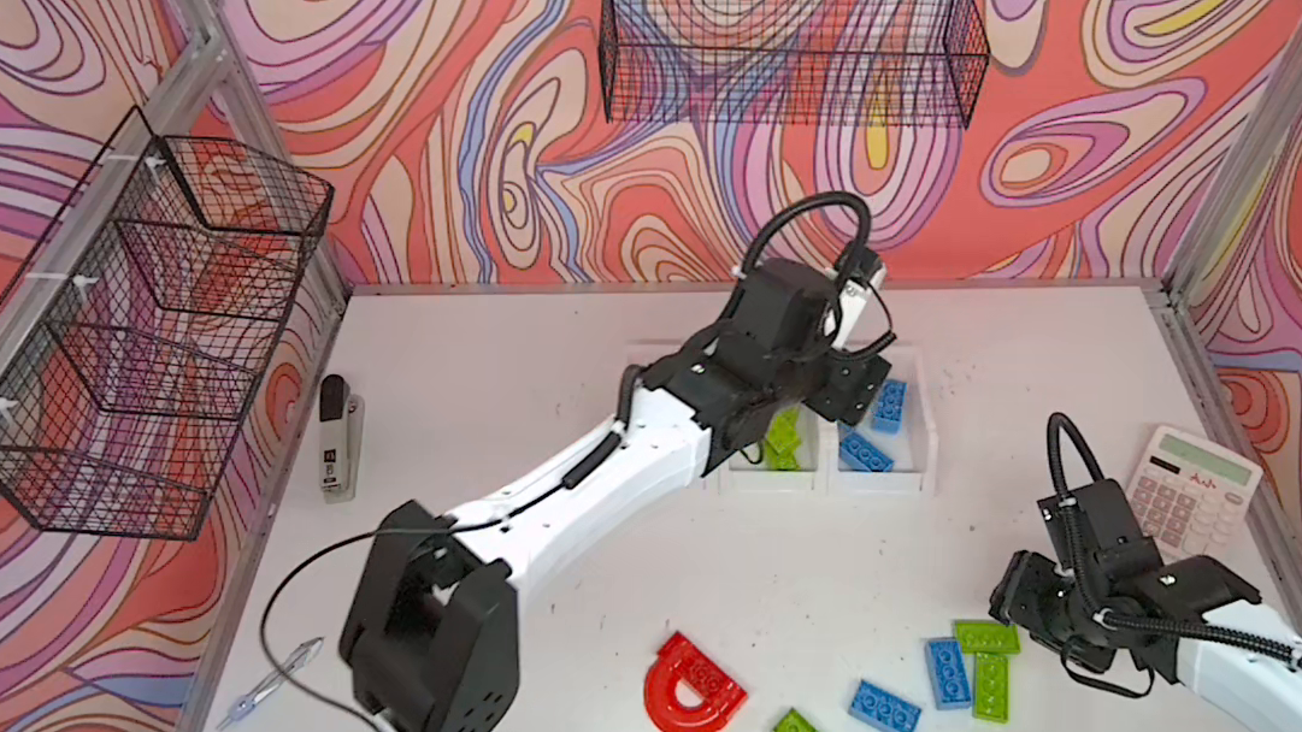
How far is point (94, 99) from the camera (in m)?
0.80
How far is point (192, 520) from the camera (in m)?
0.68
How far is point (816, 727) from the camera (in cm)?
84.5
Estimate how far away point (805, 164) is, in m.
1.14
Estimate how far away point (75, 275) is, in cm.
71.6
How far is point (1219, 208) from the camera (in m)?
1.17
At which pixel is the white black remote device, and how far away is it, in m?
(341, 413), 1.043 m
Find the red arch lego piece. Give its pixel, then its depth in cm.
(687, 697), 86.4 cm
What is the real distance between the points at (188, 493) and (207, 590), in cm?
39.1
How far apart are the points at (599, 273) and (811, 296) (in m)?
0.67
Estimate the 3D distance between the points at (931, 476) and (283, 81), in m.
0.87
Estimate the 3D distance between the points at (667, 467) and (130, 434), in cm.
50.2
